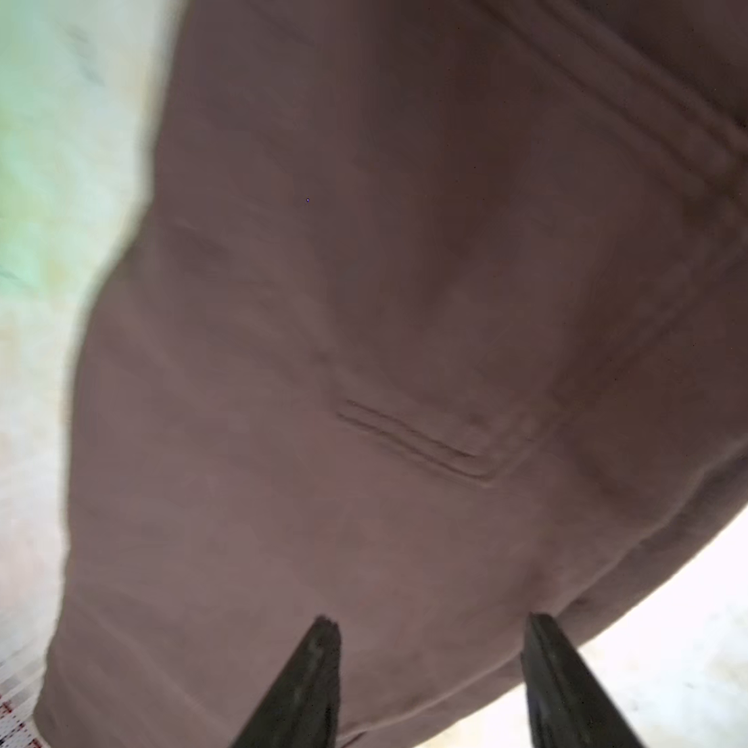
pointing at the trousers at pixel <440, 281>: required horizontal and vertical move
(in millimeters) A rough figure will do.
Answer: Right 4 mm / up 57 mm
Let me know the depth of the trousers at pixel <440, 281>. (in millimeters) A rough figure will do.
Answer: 136 mm
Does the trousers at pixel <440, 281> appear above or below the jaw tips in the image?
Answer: Above
